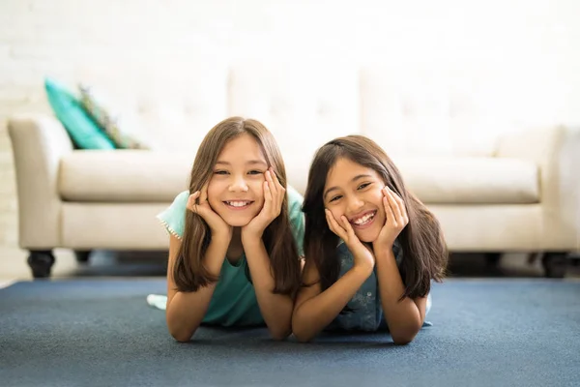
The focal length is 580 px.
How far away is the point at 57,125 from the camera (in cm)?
235

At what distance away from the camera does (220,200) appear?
3.80ft

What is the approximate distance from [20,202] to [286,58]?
5.31ft

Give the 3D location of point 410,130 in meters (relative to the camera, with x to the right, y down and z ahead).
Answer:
(0.59, -0.31, 2.82)

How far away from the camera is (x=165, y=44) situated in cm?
324

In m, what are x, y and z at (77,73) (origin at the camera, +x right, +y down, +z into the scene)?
(-1.06, -0.60, 2.87)

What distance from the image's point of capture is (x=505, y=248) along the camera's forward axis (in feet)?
7.25

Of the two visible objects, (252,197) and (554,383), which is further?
(252,197)

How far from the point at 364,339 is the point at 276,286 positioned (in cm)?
24

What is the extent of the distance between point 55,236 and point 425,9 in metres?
2.28

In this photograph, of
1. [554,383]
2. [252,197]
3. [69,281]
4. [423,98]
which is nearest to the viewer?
[554,383]

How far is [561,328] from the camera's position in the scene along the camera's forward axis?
1326 millimetres

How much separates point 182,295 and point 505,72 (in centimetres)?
237

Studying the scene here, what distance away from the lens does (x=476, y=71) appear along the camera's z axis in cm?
290

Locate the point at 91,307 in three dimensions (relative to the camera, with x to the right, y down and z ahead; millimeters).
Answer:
(-562, 321, 1629)

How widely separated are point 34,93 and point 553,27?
2917mm

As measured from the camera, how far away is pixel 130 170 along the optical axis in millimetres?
2168

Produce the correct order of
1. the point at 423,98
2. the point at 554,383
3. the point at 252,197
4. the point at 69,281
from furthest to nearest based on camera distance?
the point at 423,98 > the point at 69,281 > the point at 252,197 > the point at 554,383

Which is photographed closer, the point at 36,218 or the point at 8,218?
the point at 36,218

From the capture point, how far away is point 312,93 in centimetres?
286

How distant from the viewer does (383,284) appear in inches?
43.7

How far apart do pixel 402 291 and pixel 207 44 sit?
2451 millimetres
